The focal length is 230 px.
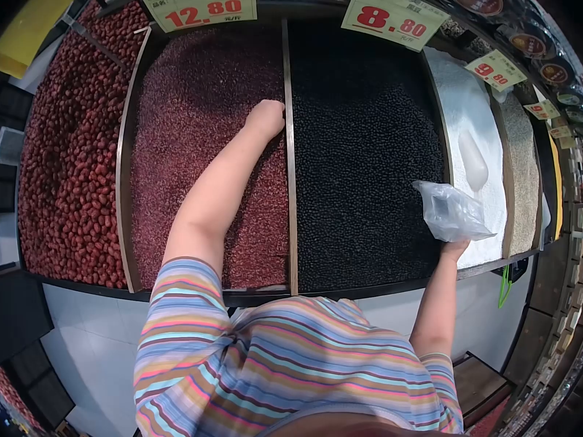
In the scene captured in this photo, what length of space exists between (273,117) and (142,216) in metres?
0.366

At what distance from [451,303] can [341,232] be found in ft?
0.970

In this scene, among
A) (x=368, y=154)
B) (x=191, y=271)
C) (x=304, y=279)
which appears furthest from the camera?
(x=304, y=279)

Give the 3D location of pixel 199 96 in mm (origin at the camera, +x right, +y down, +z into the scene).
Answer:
(-200, -270, 411)

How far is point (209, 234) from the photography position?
30.1 cm

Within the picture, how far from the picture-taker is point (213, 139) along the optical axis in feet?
1.474

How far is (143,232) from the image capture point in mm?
428

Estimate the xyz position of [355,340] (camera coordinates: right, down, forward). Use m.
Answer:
(0.089, 0.167, 0.269)

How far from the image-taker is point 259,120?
1.230ft

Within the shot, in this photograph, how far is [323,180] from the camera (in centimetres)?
46.8

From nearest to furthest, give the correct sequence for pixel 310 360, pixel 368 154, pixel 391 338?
pixel 310 360, pixel 391 338, pixel 368 154

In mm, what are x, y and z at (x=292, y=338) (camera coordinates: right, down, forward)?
(2, 142, 238)

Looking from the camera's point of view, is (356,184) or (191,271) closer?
(191,271)

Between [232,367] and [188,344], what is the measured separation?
4.8 centimetres

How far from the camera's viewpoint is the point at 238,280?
50.8cm

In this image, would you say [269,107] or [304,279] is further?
[304,279]

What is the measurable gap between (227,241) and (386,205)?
0.351m

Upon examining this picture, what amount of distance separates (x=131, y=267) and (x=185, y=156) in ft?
0.965

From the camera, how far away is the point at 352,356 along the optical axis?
22.7 centimetres

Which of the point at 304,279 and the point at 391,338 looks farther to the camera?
the point at 304,279

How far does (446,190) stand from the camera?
34.8 centimetres

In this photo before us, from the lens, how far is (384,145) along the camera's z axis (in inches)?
16.92

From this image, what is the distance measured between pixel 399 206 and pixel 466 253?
13.41 inches
